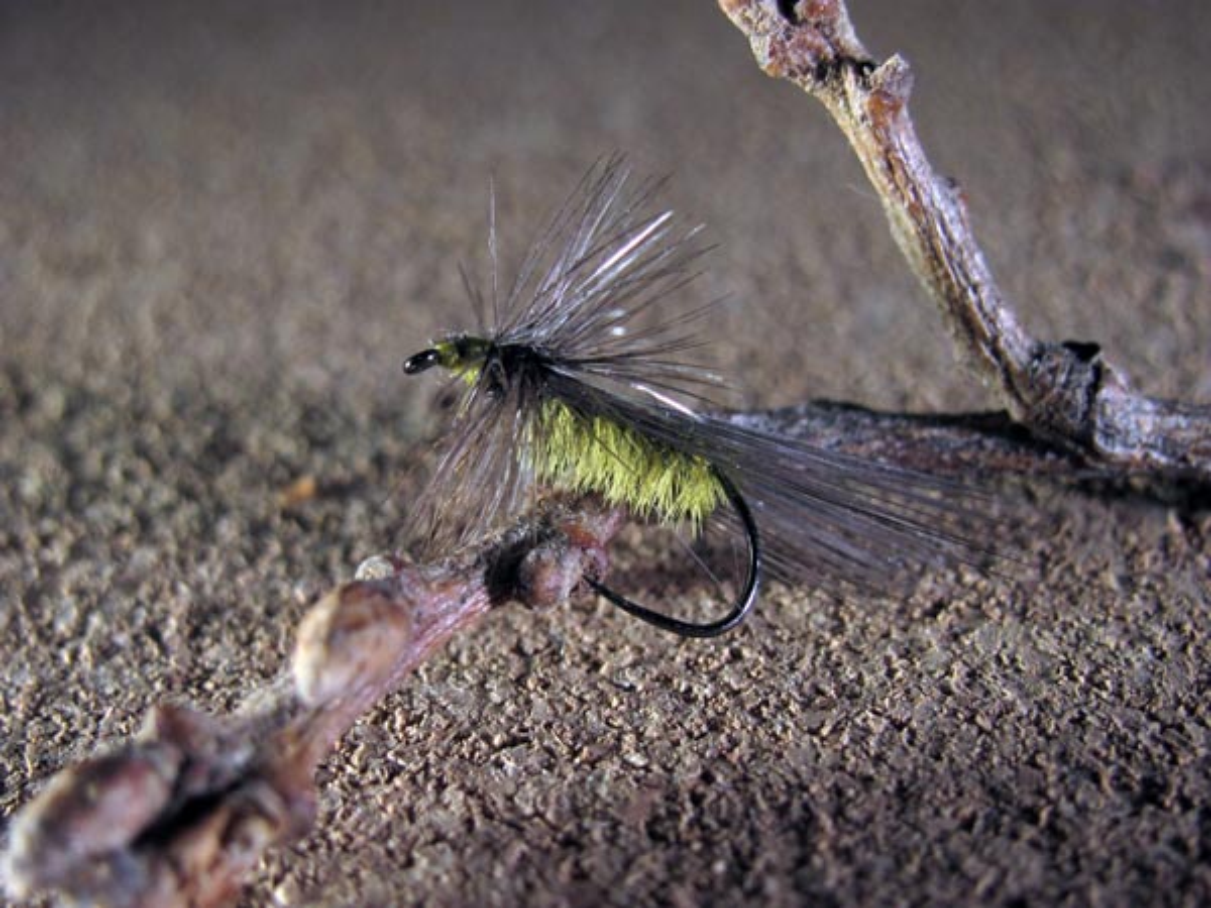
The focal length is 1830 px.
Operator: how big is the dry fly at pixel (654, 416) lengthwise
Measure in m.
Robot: 0.019 m.
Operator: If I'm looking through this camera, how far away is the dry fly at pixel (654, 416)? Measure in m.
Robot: 0.058 m.
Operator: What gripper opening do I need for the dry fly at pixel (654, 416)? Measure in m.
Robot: 0.012 m.
